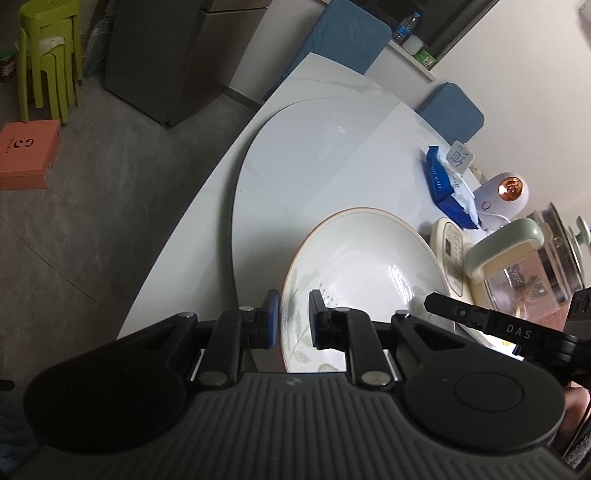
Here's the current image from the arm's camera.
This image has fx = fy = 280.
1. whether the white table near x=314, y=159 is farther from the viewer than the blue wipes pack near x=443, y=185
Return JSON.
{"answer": false}
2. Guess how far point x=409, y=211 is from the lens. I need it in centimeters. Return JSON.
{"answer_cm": 42.4}
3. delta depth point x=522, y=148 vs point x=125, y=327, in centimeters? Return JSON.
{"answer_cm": 110.3}
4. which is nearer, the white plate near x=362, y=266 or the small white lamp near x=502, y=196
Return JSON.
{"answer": "white plate"}
